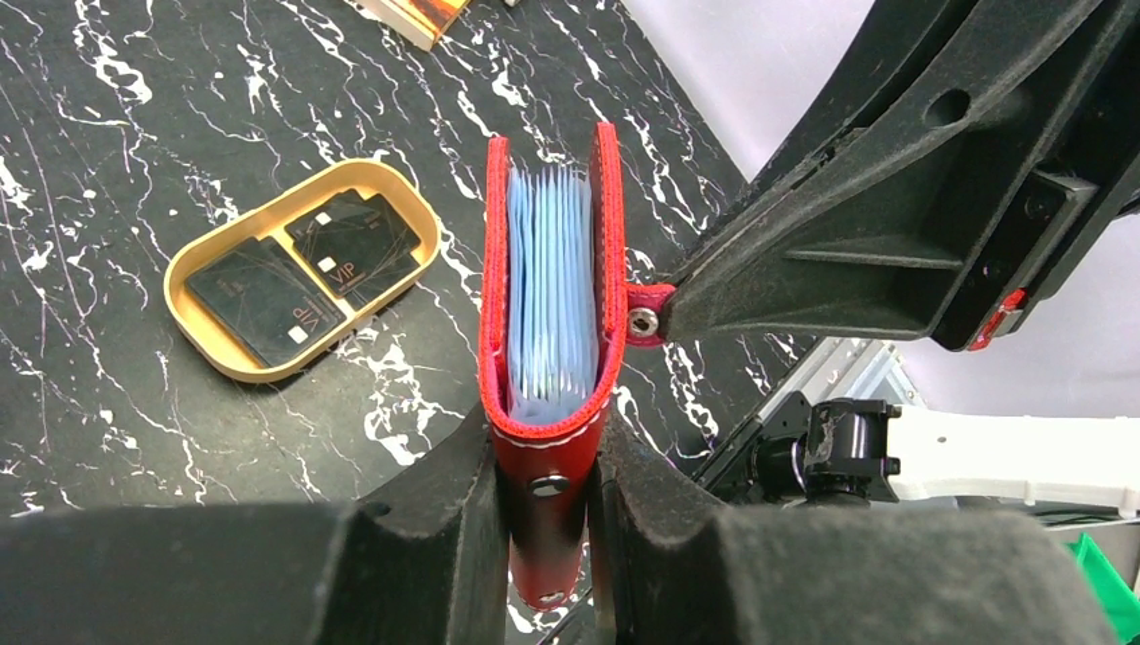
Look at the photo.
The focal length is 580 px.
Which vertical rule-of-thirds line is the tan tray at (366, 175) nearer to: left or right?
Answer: left
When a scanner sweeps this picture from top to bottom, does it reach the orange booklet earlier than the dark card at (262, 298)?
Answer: yes
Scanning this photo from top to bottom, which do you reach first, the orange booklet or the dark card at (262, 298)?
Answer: the orange booklet
